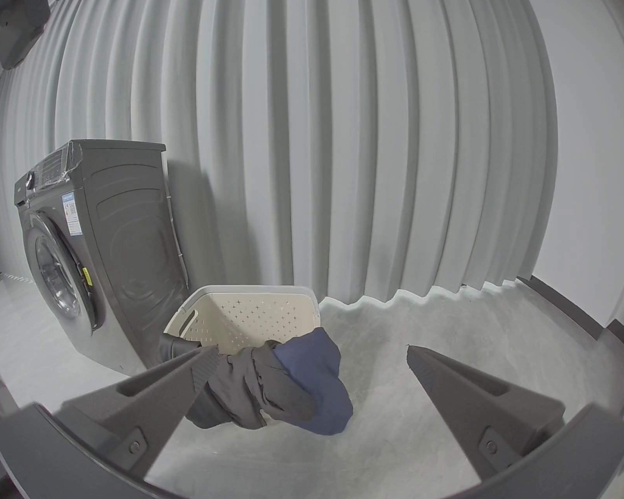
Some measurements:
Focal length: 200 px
How far does the camera sit from pixel (387, 294) (cm)? Roughly is fine. Number only.
102
Distance of pixel (401, 413) from the lens (cm)? Roughly is fine. Number only.
51
Please determine how far apart pixel (387, 294) and pixel (471, 359) are. (Unit: cm) Roughly is fine. Number only.
51
